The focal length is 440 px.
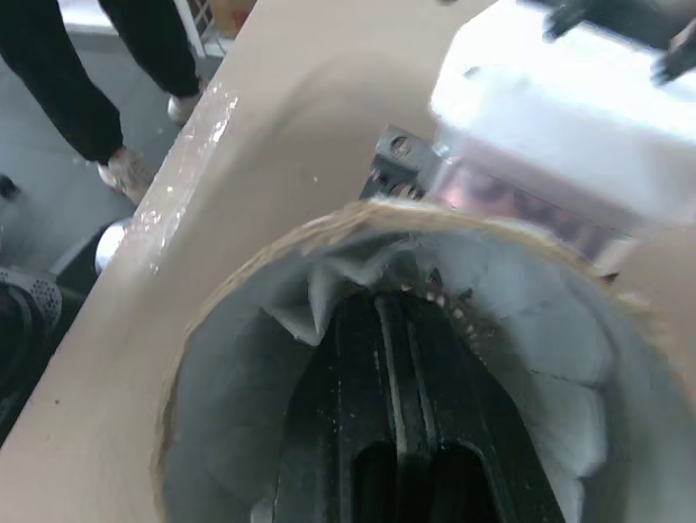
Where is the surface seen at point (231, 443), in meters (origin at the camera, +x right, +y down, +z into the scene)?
(-0.022, 0.034, 0.083)

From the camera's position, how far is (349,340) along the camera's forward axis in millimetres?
71

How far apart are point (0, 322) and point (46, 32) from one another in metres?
0.811

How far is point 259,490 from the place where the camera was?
86 millimetres

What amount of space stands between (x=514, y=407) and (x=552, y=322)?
0.021m

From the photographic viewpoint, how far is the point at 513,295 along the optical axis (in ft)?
0.271

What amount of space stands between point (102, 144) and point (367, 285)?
111.2 cm

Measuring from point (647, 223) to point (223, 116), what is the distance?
0.261 meters

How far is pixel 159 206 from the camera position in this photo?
0.809 feet

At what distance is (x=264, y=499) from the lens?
0.281ft

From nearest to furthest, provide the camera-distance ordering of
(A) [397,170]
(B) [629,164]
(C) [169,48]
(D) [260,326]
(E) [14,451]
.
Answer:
1. (B) [629,164]
2. (D) [260,326]
3. (A) [397,170]
4. (E) [14,451]
5. (C) [169,48]

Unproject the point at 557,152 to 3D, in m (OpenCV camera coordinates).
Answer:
(0.030, -0.016, 0.063)

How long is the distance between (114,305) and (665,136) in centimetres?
22.9

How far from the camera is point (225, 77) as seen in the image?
294 millimetres

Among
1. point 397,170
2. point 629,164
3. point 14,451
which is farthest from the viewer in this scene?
point 14,451

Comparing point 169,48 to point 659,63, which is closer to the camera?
point 659,63

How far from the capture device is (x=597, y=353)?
7.3 cm

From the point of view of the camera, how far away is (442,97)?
0.068m

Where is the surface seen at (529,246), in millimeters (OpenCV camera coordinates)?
(29, -2, 71)

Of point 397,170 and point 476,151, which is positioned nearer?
point 476,151

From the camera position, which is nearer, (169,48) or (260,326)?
(260,326)

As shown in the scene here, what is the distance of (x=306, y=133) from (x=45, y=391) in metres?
0.190

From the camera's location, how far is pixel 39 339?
29.2 centimetres
